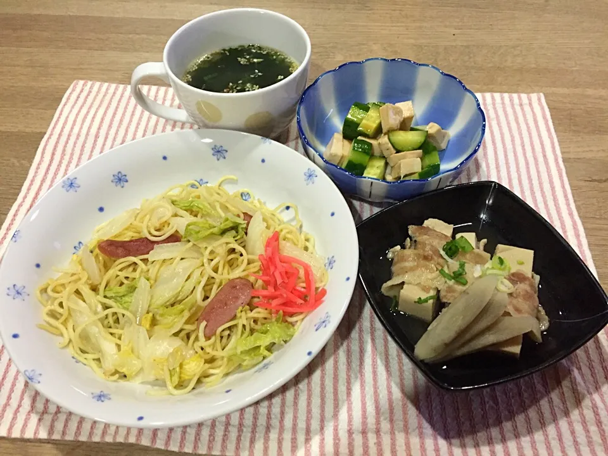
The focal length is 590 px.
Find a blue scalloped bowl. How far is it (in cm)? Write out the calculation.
Pixel: (393, 89)
Endpoints: (298, 112), (484, 126)
Apparent size = sqrt((484 - 298)**2 + (126 - 112)**2) = 187 px
Physical size ~ 14.9 cm
Depth = focal length * physical size / apparent size = 590 * 14.9 / 187 = 47.0 cm
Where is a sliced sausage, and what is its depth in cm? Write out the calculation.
Pixel: (132, 246)
Endpoints: (99, 251), (181, 239)
Apparent size = sqrt((181 - 99)**2 + (251 - 239)**2) = 83 px
Physical size ~ 5.4 cm
Depth = focal length * physical size / apparent size = 590 * 5.4 / 83 = 38.4 cm
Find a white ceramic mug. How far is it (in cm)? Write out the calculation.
Pixel: (230, 106)
Endpoints: (131, 87), (310, 60)
Apparent size = sqrt((310 - 131)**2 + (87 - 60)**2) = 181 px
Physical size ~ 13.3 cm
Depth = focal length * physical size / apparent size = 590 * 13.3 / 181 = 43.4 cm
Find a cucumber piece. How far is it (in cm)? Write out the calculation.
Pixel: (358, 157)
Endpoints: (353, 173), (363, 140)
Apparent size = sqrt((363 - 353)**2 + (173 - 140)**2) = 34 px
Physical size ~ 2.6 cm
Depth = focal length * physical size / apparent size = 590 * 2.6 / 34 = 45.1 cm
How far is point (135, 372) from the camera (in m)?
0.34
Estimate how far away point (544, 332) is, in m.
0.37
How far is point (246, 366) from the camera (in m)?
0.35
